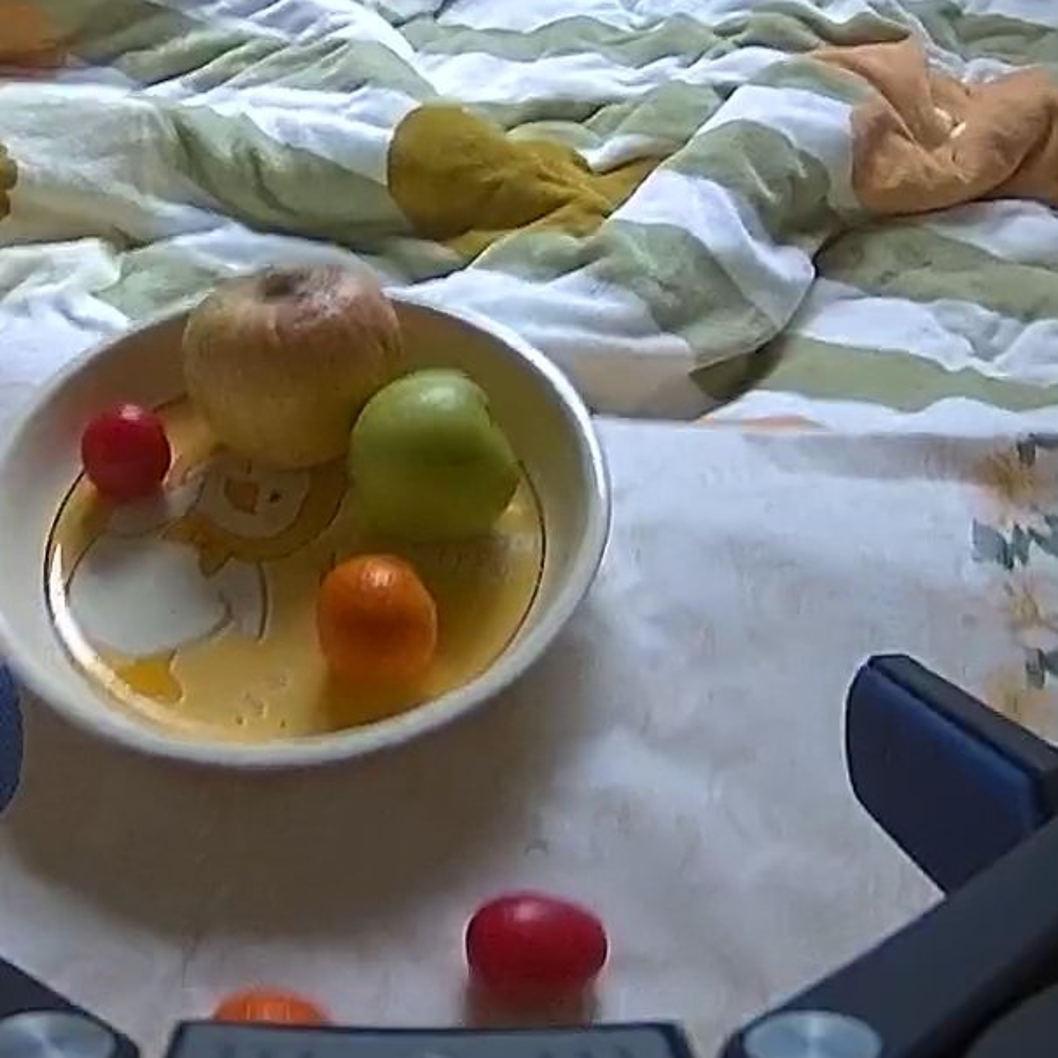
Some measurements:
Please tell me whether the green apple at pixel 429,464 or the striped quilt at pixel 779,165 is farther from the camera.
the striped quilt
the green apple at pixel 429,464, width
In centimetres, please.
4.7 centimetres
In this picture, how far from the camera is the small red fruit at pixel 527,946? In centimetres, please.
28.9 centimetres
